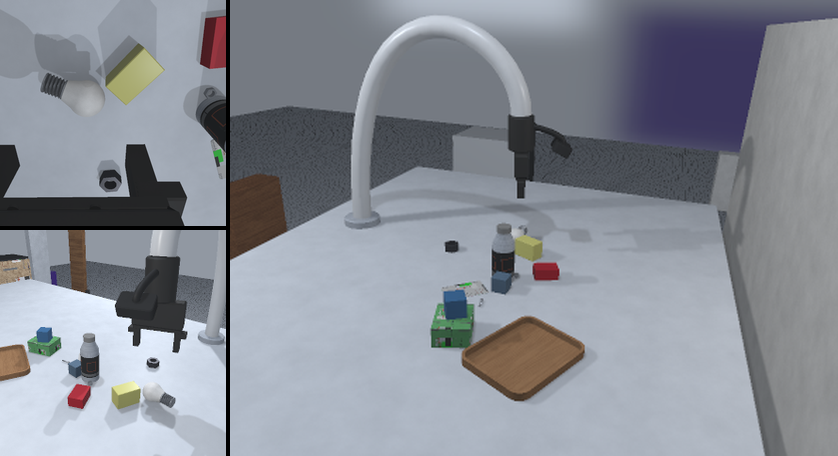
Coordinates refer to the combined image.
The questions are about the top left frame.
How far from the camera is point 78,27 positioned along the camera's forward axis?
22.4 centimetres

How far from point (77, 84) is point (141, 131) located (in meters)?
0.12

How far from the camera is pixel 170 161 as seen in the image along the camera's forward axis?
0.32 m

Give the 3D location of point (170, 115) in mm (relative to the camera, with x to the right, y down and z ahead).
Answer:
(82, 4, 279)

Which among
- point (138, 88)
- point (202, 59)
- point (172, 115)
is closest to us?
point (138, 88)

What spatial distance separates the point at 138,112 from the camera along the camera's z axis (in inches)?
10.85

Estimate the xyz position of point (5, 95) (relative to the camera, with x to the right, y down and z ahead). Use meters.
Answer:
(-0.149, -0.024, 0.258)

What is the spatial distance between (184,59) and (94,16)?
0.12 m

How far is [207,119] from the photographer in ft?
0.81

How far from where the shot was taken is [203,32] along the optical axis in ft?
0.76

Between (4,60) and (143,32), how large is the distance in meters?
0.18

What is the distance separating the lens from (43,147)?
0.30 meters

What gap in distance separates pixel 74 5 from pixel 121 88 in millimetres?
107

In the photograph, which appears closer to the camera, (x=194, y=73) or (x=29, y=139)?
(x=194, y=73)

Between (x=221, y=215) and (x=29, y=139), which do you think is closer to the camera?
(x=29, y=139)

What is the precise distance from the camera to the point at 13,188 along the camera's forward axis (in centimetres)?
33.6

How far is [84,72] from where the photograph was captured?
24.8 cm
